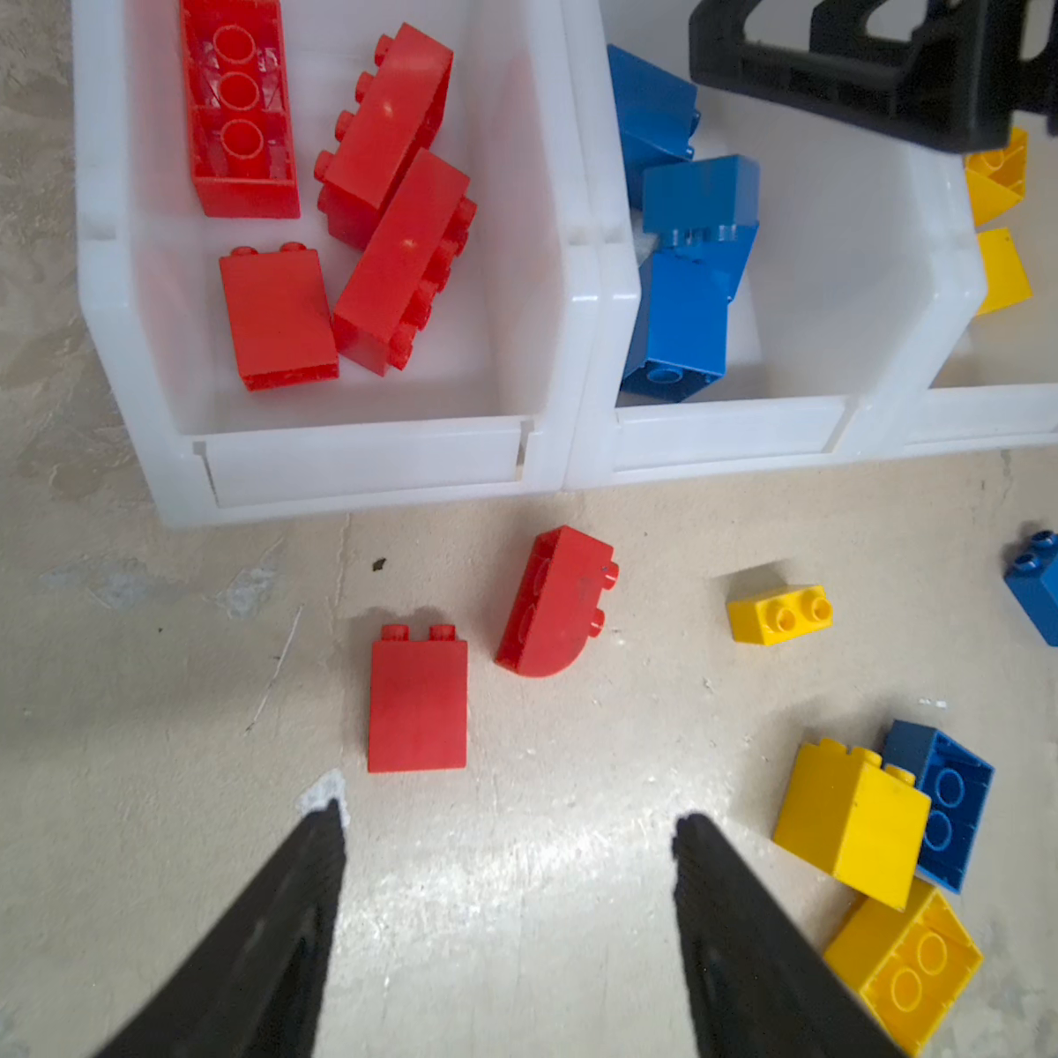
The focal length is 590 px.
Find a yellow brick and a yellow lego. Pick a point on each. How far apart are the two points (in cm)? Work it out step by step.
Yellow brick: at (784, 614), depth: about 22.1 cm
Yellow lego: at (854, 809), depth: about 20.6 cm
Gap across the image: about 6.3 cm
Depth gap = 22.1 - 20.6 = 1.5 cm
Distance = sqrt(gap across the image^2 + depth gap^2) = sqrt(6.3^2 + 1.5^2) = 6.5 cm
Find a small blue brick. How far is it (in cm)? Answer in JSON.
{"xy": [955, 777], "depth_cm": 22.9}
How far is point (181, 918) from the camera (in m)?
0.180
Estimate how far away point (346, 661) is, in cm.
20.2
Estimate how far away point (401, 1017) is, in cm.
19.1
